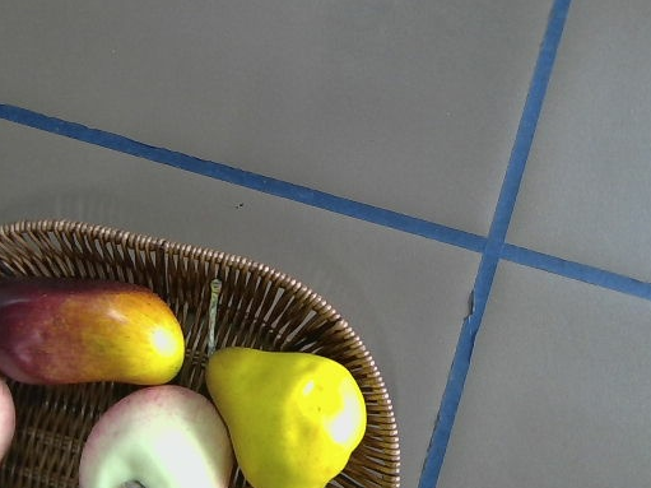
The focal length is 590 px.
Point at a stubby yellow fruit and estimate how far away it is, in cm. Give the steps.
Pixel: (292, 407)
Edge pixels: (269, 352), (323, 485)
Size in the image = √((323 − 269)² + (485 − 352)²) = 144 px
Physical size ≈ 7.2 cm
Distance from the camera = focal length × physical size / size in the image = 590 × 7.2 / 144 = 29.5 cm
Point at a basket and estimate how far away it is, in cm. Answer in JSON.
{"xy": [266, 311], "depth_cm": 35.2}
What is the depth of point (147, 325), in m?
0.317
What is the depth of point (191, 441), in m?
0.300
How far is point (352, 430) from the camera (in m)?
0.294
